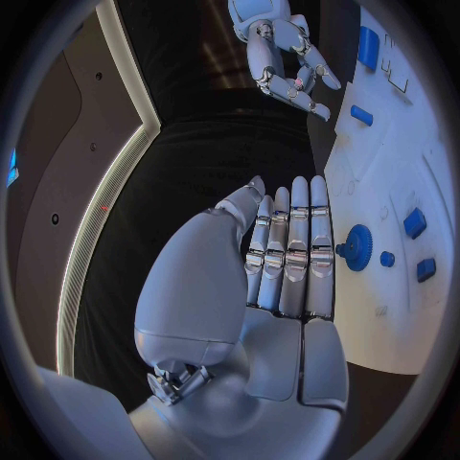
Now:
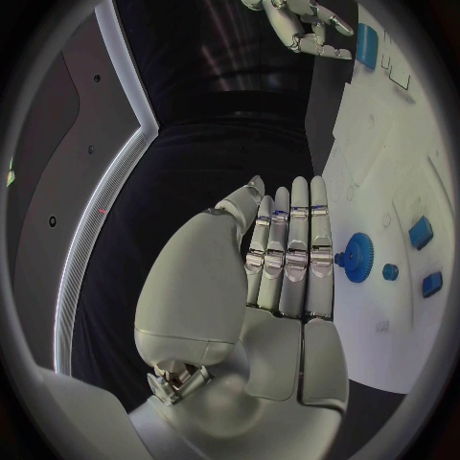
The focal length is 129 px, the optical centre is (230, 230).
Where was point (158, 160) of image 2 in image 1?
[161, 157]
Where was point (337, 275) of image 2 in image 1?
[338, 265]
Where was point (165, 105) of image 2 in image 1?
[167, 103]
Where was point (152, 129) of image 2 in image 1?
[154, 127]
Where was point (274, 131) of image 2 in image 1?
[276, 129]
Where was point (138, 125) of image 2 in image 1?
[140, 122]
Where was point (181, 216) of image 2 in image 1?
[184, 211]
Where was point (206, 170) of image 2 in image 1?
[209, 166]
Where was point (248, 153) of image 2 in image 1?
[250, 150]
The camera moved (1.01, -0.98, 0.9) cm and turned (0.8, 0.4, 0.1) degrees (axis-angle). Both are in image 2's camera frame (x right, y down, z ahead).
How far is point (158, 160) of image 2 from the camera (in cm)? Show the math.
Match in image 1: (161, 157)
Lens distortion: too large to triangulate
Depth by eye ≈ 103.7 cm
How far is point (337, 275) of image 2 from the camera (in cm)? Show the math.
Match in image 1: (338, 265)
Lens distortion: too large to triangulate
Depth by eye ≈ 20.5 cm
